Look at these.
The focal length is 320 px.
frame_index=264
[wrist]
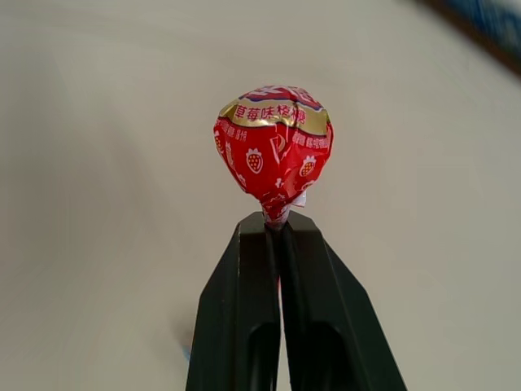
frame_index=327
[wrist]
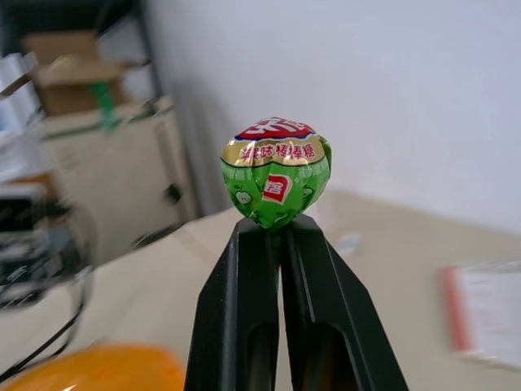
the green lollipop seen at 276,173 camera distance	7.3 centimetres
